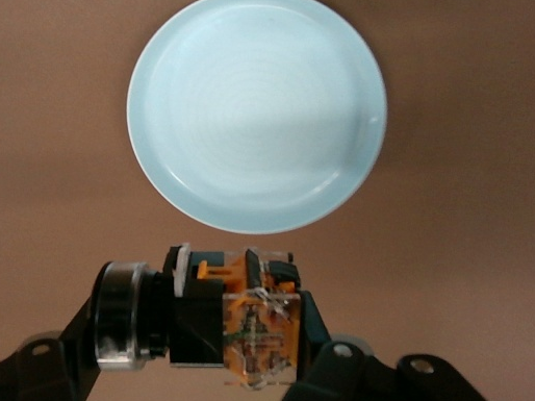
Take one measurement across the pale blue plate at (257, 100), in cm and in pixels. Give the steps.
True size: about 18.5 cm
Edges: (127, 110), (385, 110)
Size in the image = 385 - 127 = 258 px
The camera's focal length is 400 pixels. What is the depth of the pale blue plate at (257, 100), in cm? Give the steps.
Depth = focal length * true size / size in the image = 400 * 18.5 / 258 = 28.7 cm
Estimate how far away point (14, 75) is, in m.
0.310
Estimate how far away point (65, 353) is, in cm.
11.3
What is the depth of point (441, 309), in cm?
37.6
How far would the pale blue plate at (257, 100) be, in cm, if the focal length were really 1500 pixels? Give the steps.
Depth = focal length * true size / size in the image = 1500 * 18.5 / 258 = 107.6 cm
